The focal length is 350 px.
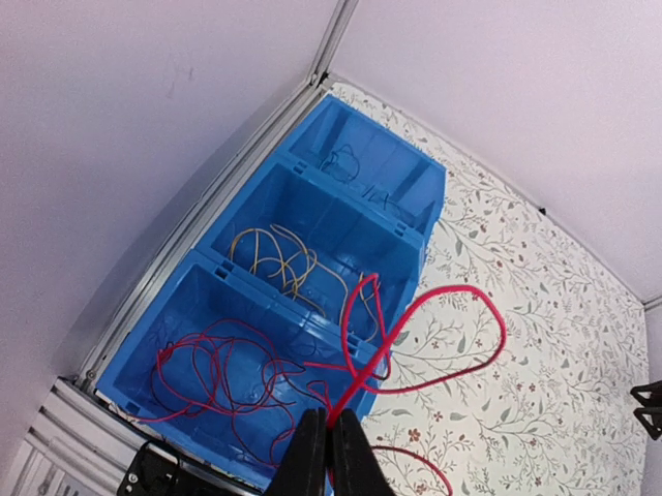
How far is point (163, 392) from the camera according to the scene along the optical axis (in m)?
0.33

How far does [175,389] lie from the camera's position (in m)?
0.34

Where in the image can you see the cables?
(212, 362)

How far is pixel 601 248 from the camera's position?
2.497 ft

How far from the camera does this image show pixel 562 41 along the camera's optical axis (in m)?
0.47

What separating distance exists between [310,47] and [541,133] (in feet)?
1.65

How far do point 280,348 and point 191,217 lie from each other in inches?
9.17

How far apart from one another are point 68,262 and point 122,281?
0.13 meters

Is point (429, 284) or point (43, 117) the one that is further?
point (429, 284)

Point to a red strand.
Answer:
(357, 388)

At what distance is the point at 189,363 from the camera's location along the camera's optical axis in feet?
1.17

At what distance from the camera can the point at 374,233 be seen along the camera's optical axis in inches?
16.11

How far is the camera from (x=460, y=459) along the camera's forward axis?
1.335 feet

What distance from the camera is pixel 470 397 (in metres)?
0.46

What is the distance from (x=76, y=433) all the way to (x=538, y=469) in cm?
66.6

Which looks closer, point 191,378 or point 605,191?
point 191,378

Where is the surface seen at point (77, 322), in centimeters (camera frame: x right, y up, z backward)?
(-26.8, -8.5, -30.5)

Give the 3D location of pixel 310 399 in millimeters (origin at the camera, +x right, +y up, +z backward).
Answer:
(-20, -182, -384)

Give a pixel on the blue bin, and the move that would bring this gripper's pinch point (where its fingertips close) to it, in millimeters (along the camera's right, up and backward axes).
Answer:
(362, 145), offset (51, 197, -414)

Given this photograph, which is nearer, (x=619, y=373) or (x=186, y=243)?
(x=186, y=243)
